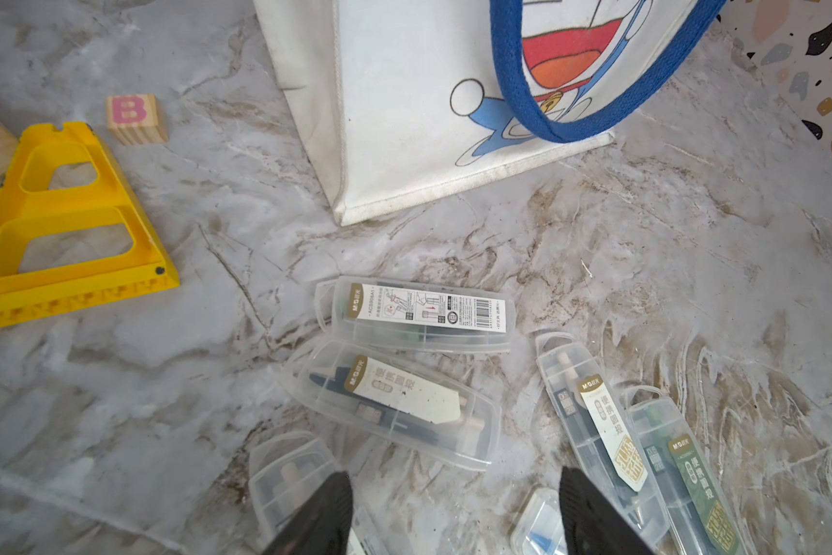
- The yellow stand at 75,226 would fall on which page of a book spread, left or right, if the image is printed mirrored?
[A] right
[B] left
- A
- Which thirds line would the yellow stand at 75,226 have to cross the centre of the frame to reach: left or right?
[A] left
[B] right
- B
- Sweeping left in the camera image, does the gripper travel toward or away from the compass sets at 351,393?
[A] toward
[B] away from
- A
